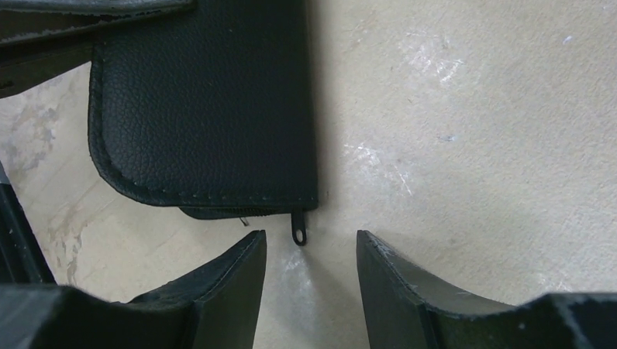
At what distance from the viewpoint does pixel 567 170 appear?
12.3 cm

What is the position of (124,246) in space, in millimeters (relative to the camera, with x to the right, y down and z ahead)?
(-123, 48, 225)

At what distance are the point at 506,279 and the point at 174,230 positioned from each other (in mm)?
178

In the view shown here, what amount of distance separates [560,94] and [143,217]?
0.234 metres

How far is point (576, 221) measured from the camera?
118 mm

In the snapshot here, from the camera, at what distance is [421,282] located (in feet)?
0.280

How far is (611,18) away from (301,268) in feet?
0.537

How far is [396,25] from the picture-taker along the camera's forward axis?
0.167 meters

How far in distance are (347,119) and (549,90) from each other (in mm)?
85

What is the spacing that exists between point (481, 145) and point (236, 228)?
5.05 inches

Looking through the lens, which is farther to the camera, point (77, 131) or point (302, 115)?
point (77, 131)

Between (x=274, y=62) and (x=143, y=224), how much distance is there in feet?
0.466

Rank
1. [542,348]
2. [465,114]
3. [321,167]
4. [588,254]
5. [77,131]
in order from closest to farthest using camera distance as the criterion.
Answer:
[542,348]
[588,254]
[465,114]
[321,167]
[77,131]

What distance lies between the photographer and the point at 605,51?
125mm

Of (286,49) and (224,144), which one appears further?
(286,49)

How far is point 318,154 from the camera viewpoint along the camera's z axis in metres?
0.173

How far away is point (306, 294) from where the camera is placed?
0.522 ft

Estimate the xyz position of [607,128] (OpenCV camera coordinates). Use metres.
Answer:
(0.109, -0.017, 0.120)

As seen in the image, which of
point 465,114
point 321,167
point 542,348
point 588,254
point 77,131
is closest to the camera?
point 542,348

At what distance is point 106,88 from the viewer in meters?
0.122

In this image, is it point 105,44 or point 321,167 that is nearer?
point 105,44

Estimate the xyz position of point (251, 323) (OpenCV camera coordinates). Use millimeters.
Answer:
(-19, 51, 113)

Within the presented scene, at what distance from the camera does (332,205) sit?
163 millimetres
